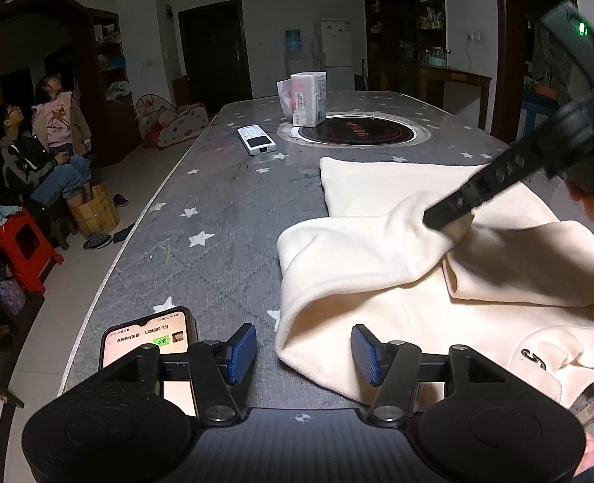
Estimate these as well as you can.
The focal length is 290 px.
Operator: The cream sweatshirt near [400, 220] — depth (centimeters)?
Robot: 20.7 cm
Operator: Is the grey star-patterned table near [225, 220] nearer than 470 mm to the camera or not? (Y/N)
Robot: Y
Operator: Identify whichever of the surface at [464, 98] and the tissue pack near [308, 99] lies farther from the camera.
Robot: the surface at [464, 98]
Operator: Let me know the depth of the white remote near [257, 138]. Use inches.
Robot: 19.1 in
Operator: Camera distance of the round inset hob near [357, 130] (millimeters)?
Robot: 551 mm
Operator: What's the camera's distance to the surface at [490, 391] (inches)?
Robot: 2.2 in
